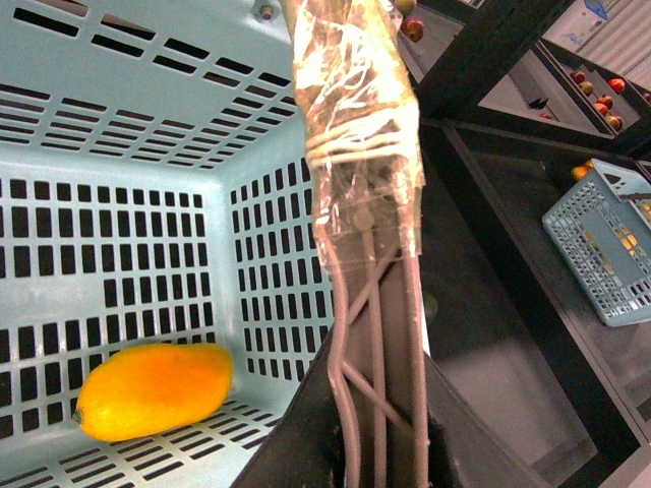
distance from camera to the mango @ (x=154, y=388): 0.271 metres.
Euclidean the mango @ (x=154, y=388)–the point at (x=206, y=382): 0.037 metres.
distant one of the point at (x=170, y=18), the point at (x=101, y=87): The point at (x=101, y=87).
